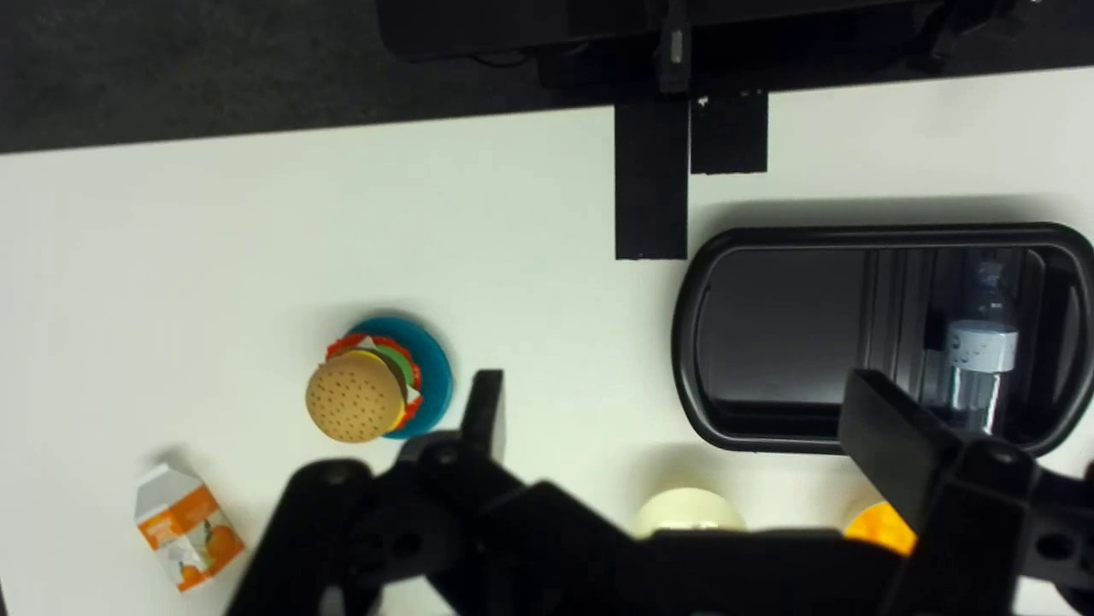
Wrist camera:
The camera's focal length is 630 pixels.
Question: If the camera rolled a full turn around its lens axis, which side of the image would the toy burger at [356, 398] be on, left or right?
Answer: left

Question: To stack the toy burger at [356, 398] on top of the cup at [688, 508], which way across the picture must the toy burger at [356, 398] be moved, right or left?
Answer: right

